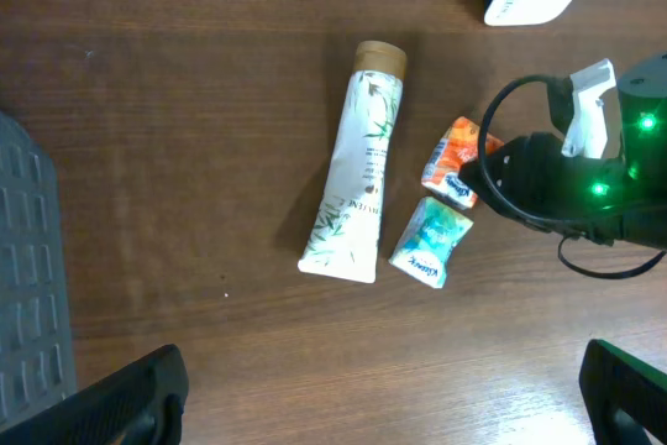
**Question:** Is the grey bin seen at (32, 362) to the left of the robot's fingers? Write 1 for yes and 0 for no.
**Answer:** 1

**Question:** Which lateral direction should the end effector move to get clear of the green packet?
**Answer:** left

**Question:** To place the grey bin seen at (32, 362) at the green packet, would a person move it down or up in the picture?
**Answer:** up

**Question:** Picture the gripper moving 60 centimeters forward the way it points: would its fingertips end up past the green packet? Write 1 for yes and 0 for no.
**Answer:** 1

